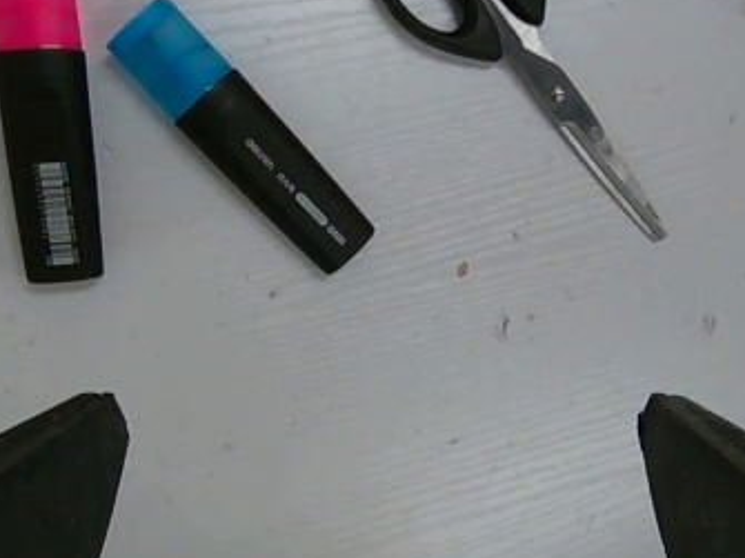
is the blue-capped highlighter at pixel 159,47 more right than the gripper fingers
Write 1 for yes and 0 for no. 0
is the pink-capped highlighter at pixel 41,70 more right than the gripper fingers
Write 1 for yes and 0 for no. 0
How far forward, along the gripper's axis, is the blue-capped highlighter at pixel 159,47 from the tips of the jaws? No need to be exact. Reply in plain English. The approach depth from the fingertips to the blue-capped highlighter at pixel 159,47 is about 16 cm.
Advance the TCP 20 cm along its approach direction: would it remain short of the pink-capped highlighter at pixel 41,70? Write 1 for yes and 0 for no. 0
